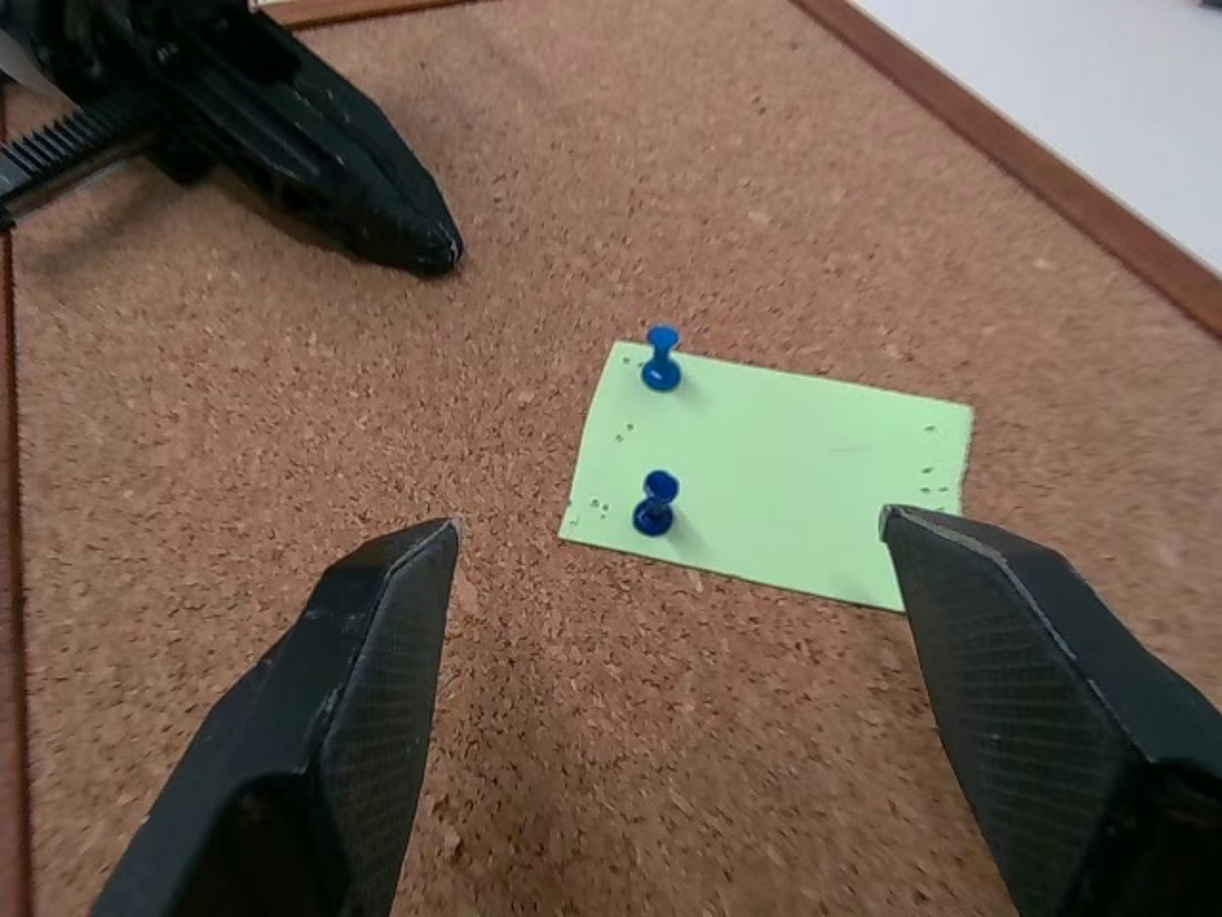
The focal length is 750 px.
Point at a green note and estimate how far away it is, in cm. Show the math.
Position in the image: (787, 463)
Opposite edges: (584, 438), (956, 513)
Size in the image = √((956 − 584)² + (513 − 438)²) = 379 px
Real size ≈ 7.6 cm
Distance from the camera = focal length × real size ÷ size in the image = 750 × 7.6 ÷ 379 = 15.0 cm
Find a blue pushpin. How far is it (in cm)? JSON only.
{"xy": [652, 516], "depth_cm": 14.3}
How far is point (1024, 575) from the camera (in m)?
0.077
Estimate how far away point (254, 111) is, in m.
0.168
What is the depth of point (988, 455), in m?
0.158
